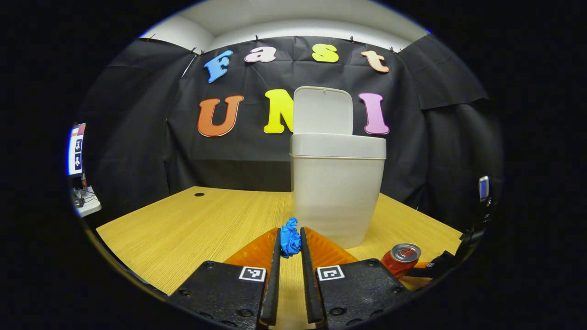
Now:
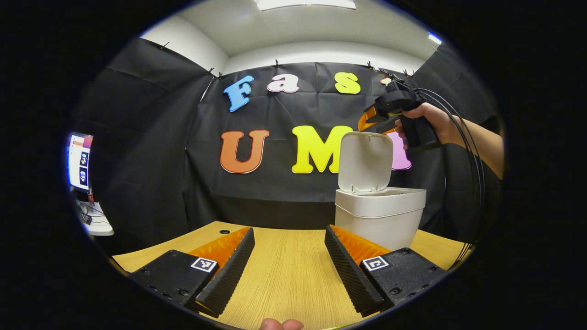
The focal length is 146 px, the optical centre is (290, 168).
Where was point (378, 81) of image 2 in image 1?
[358, 53]
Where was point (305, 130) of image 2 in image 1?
[277, 93]
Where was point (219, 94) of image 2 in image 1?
[200, 68]
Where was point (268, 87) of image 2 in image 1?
[246, 58]
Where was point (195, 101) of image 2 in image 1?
[177, 77]
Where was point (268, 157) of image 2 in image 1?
[242, 119]
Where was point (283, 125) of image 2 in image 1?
[257, 90]
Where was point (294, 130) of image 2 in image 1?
[267, 93]
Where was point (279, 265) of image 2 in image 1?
[239, 219]
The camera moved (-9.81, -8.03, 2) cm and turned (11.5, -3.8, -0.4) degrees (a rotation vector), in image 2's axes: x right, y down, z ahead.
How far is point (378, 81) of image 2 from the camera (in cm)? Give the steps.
Same point in image 1: (358, 53)
Lens distortion: too large to triangulate
Depth by eye ≈ 78.7 cm
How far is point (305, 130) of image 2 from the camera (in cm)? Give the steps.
Same point in image 1: (277, 93)
Lens distortion: too large to triangulate
Depth by eye ≈ 79.0 cm
